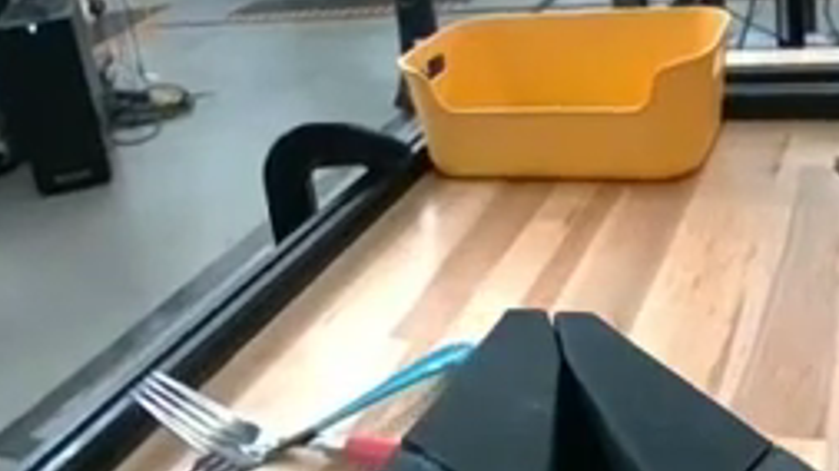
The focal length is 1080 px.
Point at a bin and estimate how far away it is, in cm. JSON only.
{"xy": [575, 77], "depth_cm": 79.2}
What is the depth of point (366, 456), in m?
0.42
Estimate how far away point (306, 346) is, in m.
0.53
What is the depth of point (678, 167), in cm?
66.3
